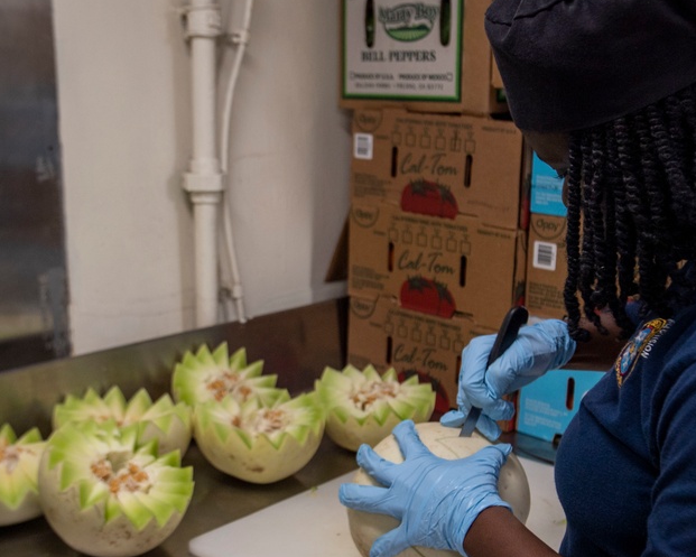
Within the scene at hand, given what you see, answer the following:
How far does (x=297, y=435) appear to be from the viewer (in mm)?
1652

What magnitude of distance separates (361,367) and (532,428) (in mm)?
489

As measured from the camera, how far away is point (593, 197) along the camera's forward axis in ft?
3.01

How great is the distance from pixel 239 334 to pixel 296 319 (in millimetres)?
197

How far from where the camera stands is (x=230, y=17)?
213 centimetres

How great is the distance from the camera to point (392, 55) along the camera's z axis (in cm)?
219

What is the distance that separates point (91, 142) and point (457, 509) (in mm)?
1155

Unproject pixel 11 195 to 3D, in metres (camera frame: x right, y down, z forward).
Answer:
(-0.61, -0.15, 1.81)

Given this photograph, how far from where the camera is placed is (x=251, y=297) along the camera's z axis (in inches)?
89.8

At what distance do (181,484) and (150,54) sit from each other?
960 millimetres

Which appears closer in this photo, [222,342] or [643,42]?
[643,42]

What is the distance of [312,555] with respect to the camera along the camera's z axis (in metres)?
1.43

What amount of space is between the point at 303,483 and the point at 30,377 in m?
0.52

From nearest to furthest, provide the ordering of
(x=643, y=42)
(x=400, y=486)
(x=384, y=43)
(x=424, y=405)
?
(x=643, y=42) → (x=400, y=486) → (x=424, y=405) → (x=384, y=43)

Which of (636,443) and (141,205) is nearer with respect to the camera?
(636,443)

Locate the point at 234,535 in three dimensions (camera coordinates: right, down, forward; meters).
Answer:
(-0.18, 0.40, 1.50)

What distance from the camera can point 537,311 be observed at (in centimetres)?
197

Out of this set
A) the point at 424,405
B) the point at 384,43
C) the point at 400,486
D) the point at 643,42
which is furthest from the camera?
the point at 384,43

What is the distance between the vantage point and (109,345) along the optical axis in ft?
6.64

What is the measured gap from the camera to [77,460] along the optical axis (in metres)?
1.42

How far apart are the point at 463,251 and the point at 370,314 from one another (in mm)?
321

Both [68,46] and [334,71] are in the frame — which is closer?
[68,46]

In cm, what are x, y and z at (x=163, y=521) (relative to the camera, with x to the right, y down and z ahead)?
(-26, 35, 139)
